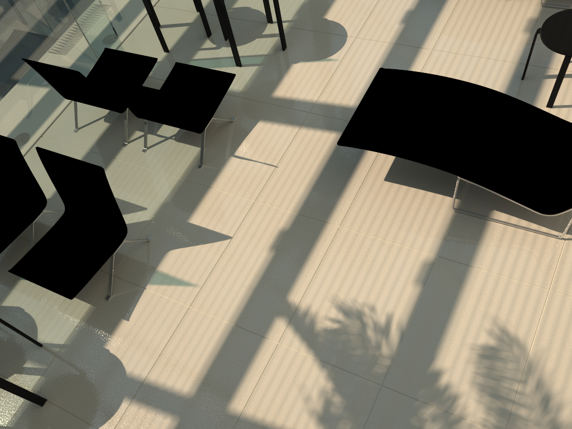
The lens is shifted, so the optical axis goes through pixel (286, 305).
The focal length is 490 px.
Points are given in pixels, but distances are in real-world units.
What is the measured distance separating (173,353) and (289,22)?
3.98 m

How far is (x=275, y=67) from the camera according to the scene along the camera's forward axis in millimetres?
5103

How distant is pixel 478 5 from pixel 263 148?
9.02 ft

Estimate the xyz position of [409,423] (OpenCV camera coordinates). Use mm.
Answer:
(823, 785, 3240)

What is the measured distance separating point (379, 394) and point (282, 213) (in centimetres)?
178

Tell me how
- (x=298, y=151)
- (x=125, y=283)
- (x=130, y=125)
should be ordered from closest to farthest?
(x=125, y=283) → (x=298, y=151) → (x=130, y=125)

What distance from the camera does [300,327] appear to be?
369 centimetres

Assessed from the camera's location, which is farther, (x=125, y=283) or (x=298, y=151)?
(x=298, y=151)

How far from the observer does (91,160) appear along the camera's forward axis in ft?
16.2

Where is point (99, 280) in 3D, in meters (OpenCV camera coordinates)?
(-1.61, -0.21, 4.21)

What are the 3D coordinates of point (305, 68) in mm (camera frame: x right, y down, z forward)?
(204, -2438, 5017)

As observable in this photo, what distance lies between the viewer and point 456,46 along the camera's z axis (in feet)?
15.7

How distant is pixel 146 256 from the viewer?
4.25 meters

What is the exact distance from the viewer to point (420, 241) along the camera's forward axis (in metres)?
3.85

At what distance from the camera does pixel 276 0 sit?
15.6ft

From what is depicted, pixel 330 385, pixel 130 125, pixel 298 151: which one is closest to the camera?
pixel 330 385

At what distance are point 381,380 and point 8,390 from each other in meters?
2.61

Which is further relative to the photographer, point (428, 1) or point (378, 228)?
point (428, 1)

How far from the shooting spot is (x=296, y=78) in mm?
4967

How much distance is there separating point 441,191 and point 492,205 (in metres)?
0.42

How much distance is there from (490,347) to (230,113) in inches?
131

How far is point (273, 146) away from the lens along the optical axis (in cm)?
459
